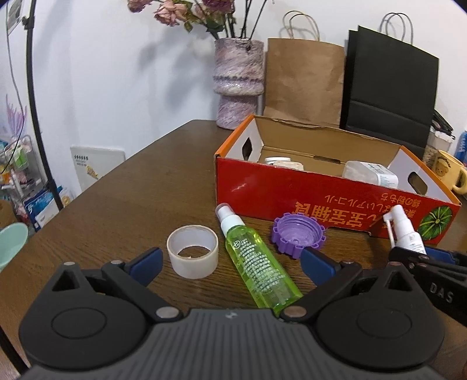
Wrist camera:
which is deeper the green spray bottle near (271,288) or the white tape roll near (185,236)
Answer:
The white tape roll lies farther out.
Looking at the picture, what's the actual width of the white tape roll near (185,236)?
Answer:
Maybe 1.6 in.
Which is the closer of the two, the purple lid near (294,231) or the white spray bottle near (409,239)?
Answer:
That's the white spray bottle.
